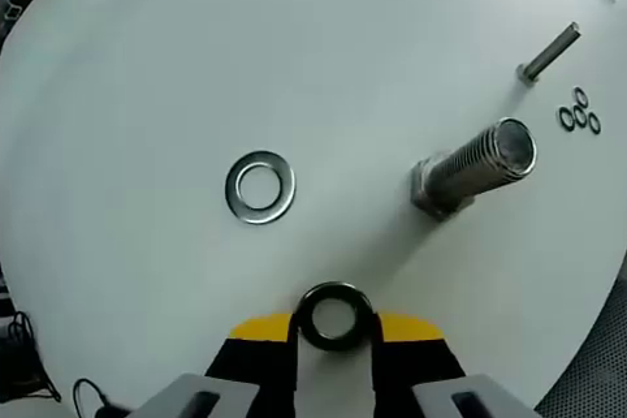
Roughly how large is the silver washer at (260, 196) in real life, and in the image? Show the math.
Real size ≈ 3.6 cm
Opposite edges: (260, 151), (260, 224)
Size in pixels = 224 - 151 = 73 px
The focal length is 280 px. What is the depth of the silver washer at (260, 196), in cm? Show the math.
Distance = focal length × real size / size in pixels = 280 × 3.6 / 73 = 13.8 cm
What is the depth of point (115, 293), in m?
0.124
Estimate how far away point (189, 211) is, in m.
0.131
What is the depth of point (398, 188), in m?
0.132
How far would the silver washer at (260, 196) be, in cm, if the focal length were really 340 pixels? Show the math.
Distance = focal length × real size / size in pixels = 340 × 3.6 / 73 = 16.8 cm
